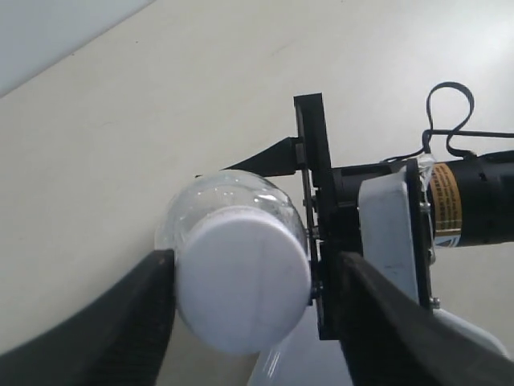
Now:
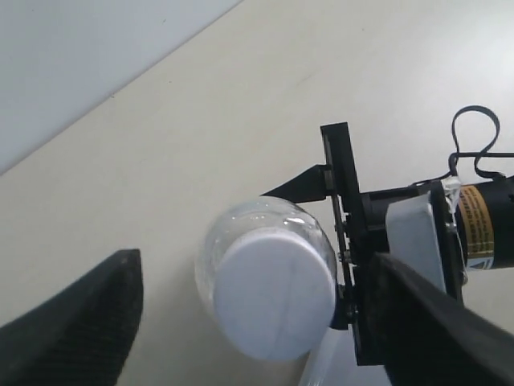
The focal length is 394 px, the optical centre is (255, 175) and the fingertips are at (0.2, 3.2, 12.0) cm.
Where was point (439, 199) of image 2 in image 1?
[414, 177]
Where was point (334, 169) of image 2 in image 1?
[306, 142]
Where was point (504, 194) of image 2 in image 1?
[475, 172]
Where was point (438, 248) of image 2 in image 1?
[411, 228]
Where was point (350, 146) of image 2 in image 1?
[323, 119]
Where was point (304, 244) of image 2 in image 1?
[277, 224]
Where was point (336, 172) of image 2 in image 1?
[308, 145]
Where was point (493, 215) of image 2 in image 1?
[463, 193]
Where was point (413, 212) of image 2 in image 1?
[387, 191]
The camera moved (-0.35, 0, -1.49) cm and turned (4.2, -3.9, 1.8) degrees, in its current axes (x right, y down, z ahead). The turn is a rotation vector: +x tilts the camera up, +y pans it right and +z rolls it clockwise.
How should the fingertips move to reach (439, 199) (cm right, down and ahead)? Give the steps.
In image 1: (414, 177)
Lens distortion: small
Without the rotation = (414, 177) rotated by (-4.2, 3.9, -1.8) degrees = (447, 201)
Shift in x = 447 - 439 = 8 px, too small to triangulate
Estimated depth ≈ 18.9 cm
Right of the camera = (x - centre x) × depth / focal length = (439 - 255) × 18.9 / 394 = 8.8 cm
Down from the camera = (y - centre y) × depth / focal length = (199 - 175) × 18.9 / 394 = 1.2 cm
Offset = (right, down, depth) - fingertips = (8.8, 1.2, 18.9) - (0.2, 3.2, 12.0) = (8.6, -2.0, 6.9) cm
Between the fingers? no
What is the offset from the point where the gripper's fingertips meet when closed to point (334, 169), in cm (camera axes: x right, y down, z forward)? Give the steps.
In image 1: (306, 142)
Lens distortion: small
Without the rotation = (306, 142) rotated by (-4.2, 3.9, -1.8) degrees = (333, 169)
Shift in x = 333 - 334 = -1 px, too small to triangulate
Estimated depth ≈ 26.7 cm
Right of the camera = (x - centre x) × depth / focal length = (334 - 255) × 26.7 / 394 = 5.4 cm
Down from the camera = (y - centre y) × depth / focal length = (169 - 175) × 26.7 / 394 = -0.4 cm
Offset = (right, down, depth) - fingertips = (5.4, -0.4, 26.7) - (0.2, 3.2, 12.0) = (5.2, -3.6, 14.7) cm
Between the fingers? no
